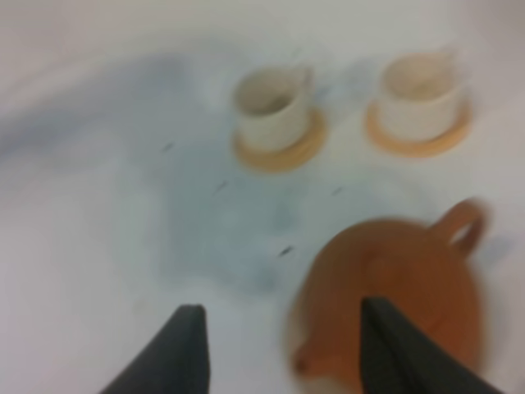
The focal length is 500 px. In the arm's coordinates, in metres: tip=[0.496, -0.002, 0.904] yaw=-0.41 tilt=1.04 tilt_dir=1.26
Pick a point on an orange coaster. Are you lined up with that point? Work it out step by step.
Orange coaster: pixel (417, 148)
Spot straight below the gripper: below the image
Error right in the image ≈ 0.085 m
Error up in the image ≈ 0.183 m
Image right, in the arm's axes = (cos(yaw), sin(yaw)) = (cos(-0.41), sin(-0.41)) = (0.917, -0.399)
Image up, in the arm's axes = (-sin(yaw), cos(yaw)) = (0.399, 0.917)
Move = error right · image right + error up · image up = 0.085 · (0.917, -0.399) + 0.183 · (0.399, 0.917) = (0.151, 0.134) m
Target = tip + move = (0.496, -0.002) + (0.151, 0.134) = (0.647, 0.132) m
Length of the move = √(0.151² + 0.134²) = 0.202 m
Lined up (within 0.02 m)? 0.202 ≥ 0.02, so no
